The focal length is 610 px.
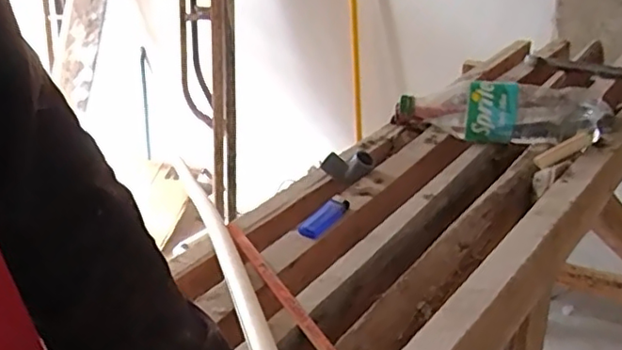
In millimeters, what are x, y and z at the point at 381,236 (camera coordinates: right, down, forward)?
(77, 67, 651)

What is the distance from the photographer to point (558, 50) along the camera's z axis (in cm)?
136.8

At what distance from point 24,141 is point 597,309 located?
187.0 centimetres

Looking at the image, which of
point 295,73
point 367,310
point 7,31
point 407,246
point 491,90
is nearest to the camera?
point 7,31

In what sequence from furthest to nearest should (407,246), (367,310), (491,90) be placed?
(491,90), (407,246), (367,310)

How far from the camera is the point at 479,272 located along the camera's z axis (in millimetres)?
575

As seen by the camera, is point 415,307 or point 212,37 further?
point 212,37

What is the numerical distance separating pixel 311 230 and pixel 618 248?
0.705 metres

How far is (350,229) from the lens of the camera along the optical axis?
68.3cm

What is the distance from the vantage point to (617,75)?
3.649 ft

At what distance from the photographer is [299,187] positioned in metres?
0.819

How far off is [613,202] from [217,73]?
161.8 centimetres

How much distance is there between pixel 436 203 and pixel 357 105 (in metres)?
1.436

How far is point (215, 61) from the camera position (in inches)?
90.74

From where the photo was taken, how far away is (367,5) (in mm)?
2085

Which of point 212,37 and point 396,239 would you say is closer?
point 396,239

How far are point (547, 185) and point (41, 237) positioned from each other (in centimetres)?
60.7

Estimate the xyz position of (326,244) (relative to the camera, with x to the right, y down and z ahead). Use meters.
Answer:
(0.017, 0.076, 0.658)

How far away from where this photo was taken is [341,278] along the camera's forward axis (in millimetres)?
590

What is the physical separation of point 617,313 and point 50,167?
73.41 inches

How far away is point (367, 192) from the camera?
75.9cm

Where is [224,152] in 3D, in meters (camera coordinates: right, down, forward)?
(-0.326, -0.081, 2.310)

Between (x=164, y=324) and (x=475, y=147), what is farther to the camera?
(x=475, y=147)
